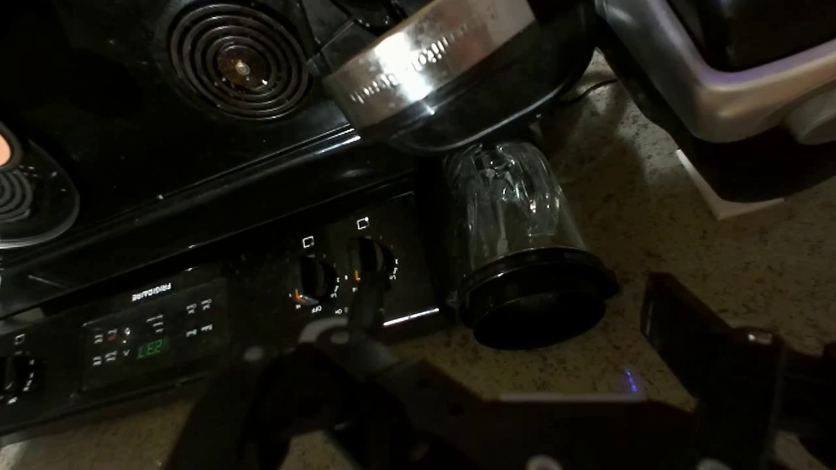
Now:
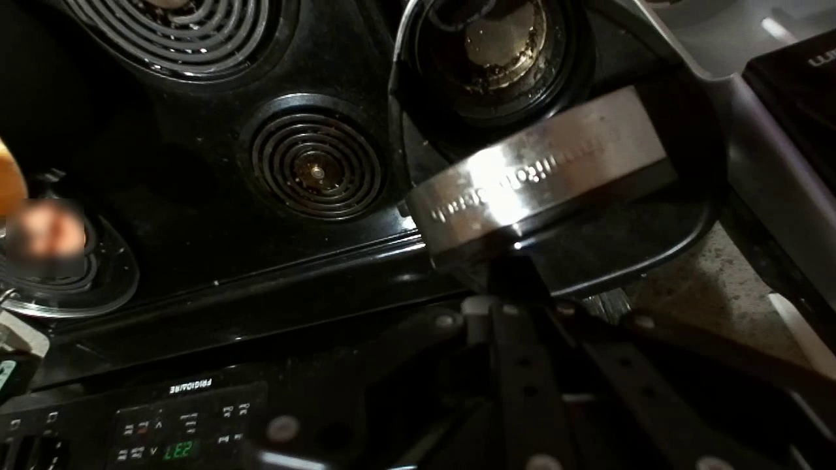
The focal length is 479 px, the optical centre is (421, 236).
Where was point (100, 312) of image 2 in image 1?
[45, 239]
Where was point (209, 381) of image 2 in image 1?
[168, 285]
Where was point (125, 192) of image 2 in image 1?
[43, 108]
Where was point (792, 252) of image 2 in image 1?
[648, 72]
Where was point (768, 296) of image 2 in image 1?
[675, 152]
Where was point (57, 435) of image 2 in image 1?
[28, 353]
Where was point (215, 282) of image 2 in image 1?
[160, 196]
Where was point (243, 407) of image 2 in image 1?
[205, 303]
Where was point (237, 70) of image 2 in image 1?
out of view
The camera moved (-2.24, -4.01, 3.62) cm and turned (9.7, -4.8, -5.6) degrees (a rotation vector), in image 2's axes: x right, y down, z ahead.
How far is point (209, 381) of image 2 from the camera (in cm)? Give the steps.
Same point in image 1: (168, 285)
Lens distortion: small
With the camera's turn undone = (168, 285) rotated by (-9.7, 4.8, 5.6) degrees = (204, 342)
Disparity in y = 342 - 381 = -39 px
Pixels from centre = 342 - 236 = 106 px
Depth = (focal length * move down - pixels from centre * move ahead) / disparity = (479 * (-4.01) - 106 * 3.62) / (-39) = (-1920.79 - 383.72) / (-39) = -2304.51 / (-39) = 59.1 cm
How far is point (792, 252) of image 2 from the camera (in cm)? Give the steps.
Same point in image 1: (648, 72)
Lens distortion: small
With the camera's turn undone = (648, 72) rotated by (-9.7, 4.8, 5.6) degrees = (700, 178)
Disparity in x = 700 - 792 = -92 px
Pixels from centre = 700 - 421 = 279 px
Depth = (focal length * move right - pixels from centre * move ahead) / disparity = (479 * (-2.24) - 279 * 3.62) / (-92) = (-1072.96 - 1009.98) / (-92) = -2082.94 / (-92) = 22.6 cm
